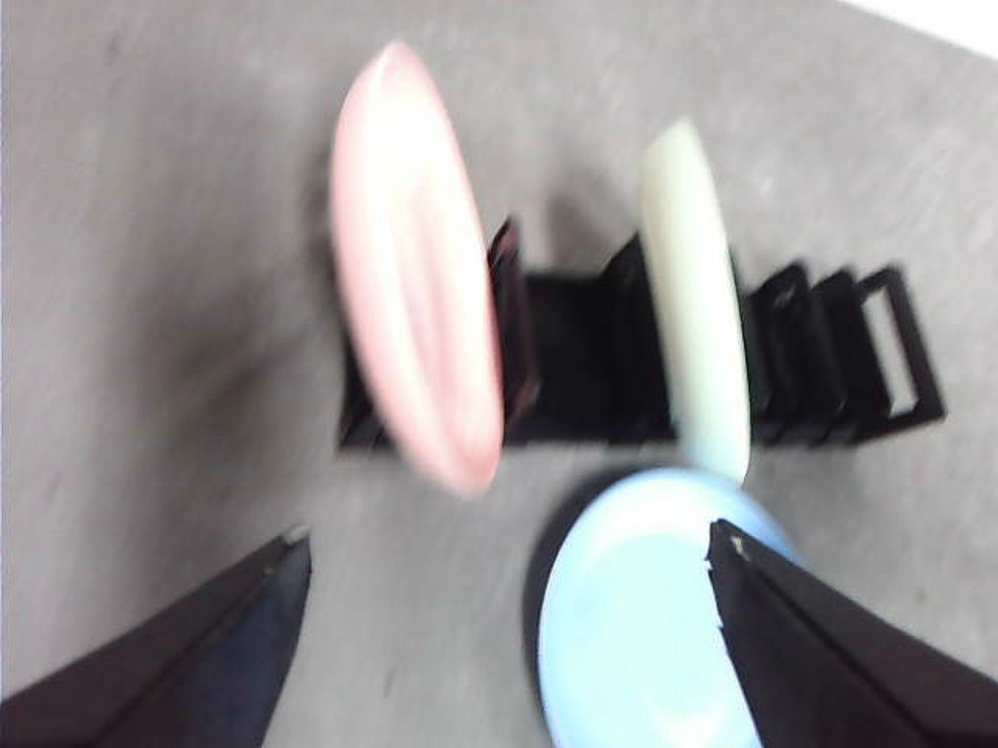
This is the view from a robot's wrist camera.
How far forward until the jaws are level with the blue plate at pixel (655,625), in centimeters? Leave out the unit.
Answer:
23.6
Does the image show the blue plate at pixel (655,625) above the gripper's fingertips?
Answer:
no
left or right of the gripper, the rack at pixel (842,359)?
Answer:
right
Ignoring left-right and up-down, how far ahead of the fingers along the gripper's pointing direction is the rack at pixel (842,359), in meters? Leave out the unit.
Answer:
0.362
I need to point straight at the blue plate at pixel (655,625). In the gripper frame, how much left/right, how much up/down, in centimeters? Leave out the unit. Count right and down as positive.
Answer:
(+8.4, +21.5)
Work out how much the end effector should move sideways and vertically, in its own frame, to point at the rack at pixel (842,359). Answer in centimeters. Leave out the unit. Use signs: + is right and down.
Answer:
(+23.0, +9.2)
